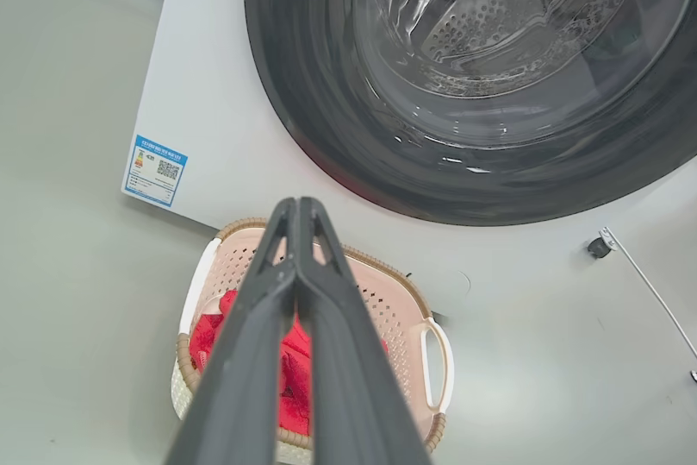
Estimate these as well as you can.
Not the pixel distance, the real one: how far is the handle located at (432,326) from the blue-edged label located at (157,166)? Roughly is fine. 42 cm.
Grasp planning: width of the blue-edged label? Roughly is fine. 7 cm.
